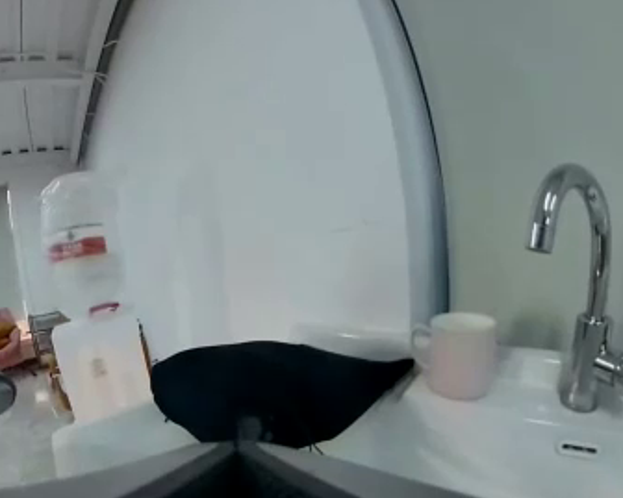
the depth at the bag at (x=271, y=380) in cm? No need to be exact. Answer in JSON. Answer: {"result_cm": 31}
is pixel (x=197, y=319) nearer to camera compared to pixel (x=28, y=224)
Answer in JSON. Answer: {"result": true}
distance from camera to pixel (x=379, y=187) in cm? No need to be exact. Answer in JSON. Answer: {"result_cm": 49}
